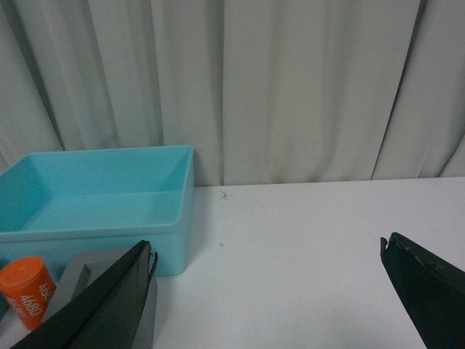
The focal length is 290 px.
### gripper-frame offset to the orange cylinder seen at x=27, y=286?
23.3 cm to the left, 19.0 cm down, 13.5 cm forward

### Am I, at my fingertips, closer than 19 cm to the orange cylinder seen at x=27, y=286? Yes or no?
no

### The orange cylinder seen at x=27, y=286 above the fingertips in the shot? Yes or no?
no

